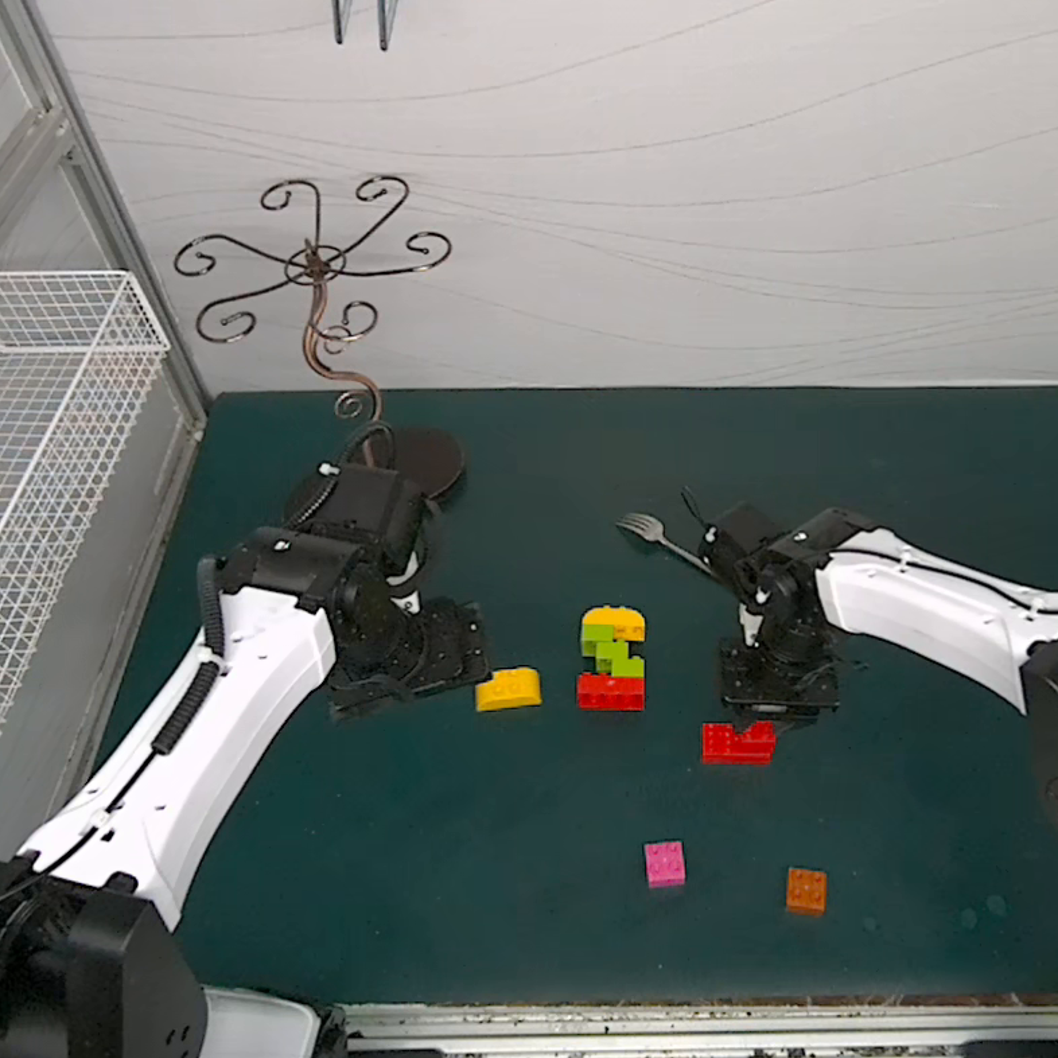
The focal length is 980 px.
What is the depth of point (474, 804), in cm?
90.7
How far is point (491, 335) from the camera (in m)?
1.207
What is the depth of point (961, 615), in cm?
59.9
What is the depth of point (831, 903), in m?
0.832
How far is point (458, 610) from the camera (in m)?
0.758
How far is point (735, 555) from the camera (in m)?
0.789
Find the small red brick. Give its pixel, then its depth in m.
(599, 692), 0.959 m
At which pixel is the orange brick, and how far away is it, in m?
(806, 887), 0.841 m
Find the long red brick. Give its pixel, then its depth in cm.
(727, 745), 92.2 cm
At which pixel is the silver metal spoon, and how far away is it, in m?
(648, 528), 1.102 m
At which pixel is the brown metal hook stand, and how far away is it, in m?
(430, 463), 1.139 m
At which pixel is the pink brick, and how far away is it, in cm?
(666, 863), 85.7 cm
